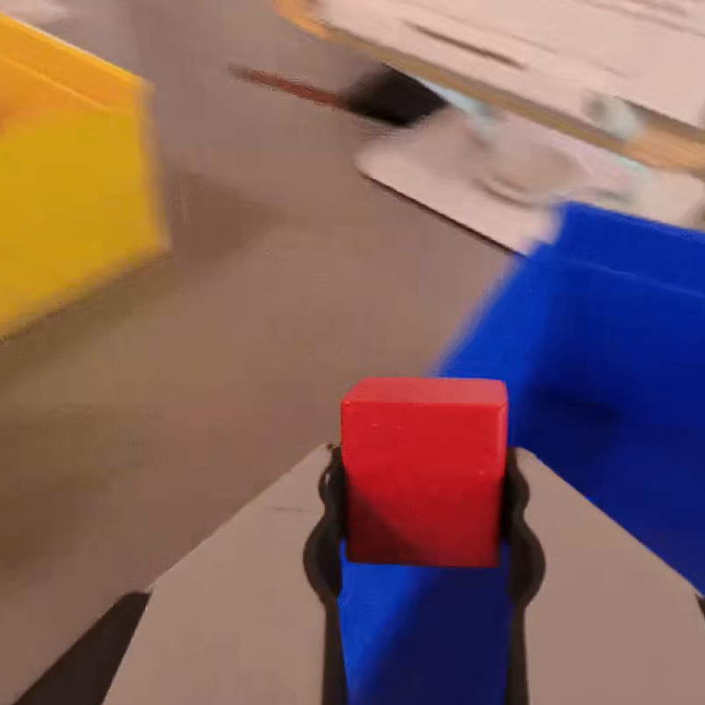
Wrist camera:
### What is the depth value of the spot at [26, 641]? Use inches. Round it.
12 in

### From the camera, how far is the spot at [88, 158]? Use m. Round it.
0.45 m

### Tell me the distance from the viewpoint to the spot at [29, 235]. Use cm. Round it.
44 cm

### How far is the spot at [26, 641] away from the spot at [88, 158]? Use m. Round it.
0.27 m

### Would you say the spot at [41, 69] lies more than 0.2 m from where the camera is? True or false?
true

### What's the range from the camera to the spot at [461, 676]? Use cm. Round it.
26 cm

